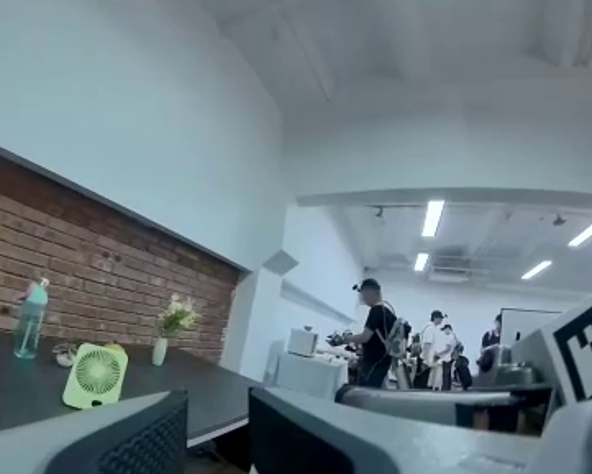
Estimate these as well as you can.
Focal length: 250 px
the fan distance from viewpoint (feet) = 1.3
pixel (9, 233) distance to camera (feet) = 1.8
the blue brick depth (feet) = no blue brick in view
